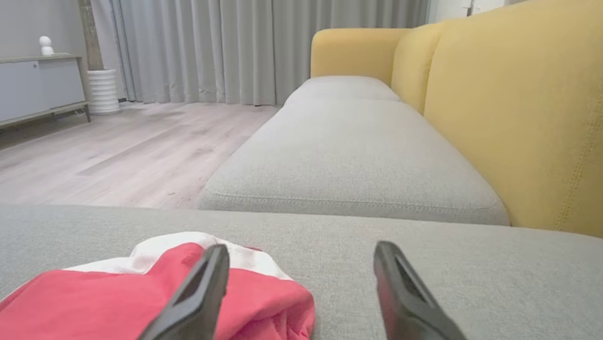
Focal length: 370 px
**Tell me the distance from the viewpoint to pixel (75,259). Report lengths in cm. Tell me briefly.**
33.2cm or so.

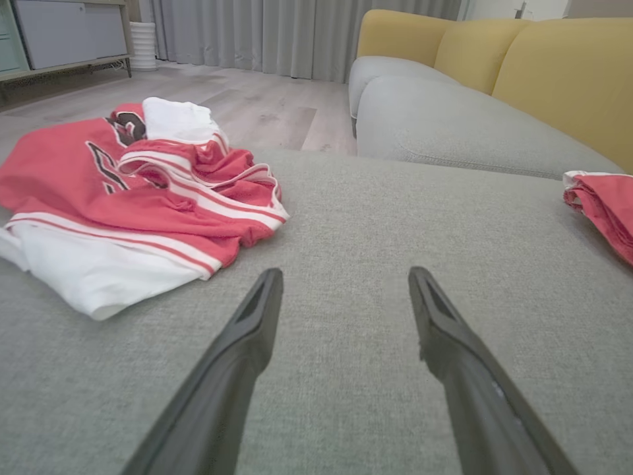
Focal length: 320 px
**Tell me the distance from the viewpoint to pixel (181,24). Report lengths in cm. Tell me briefly.**
335.6cm or so.

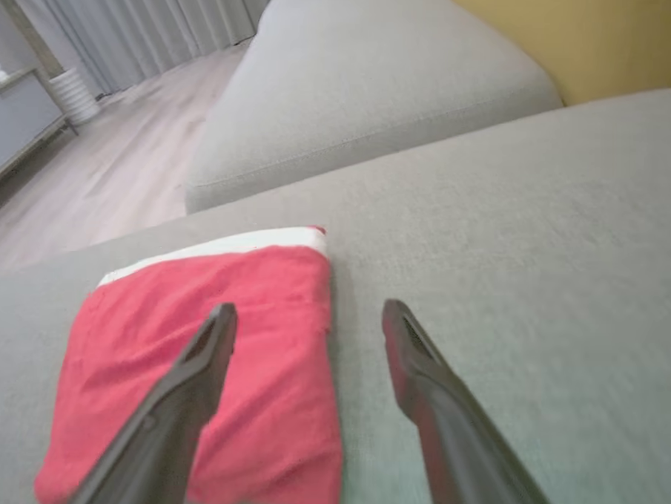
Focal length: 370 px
**Tell me the distance from the viewpoint to pixel (115,388). Report lengths in cm. Tell me briefly.**
17.9cm or so.

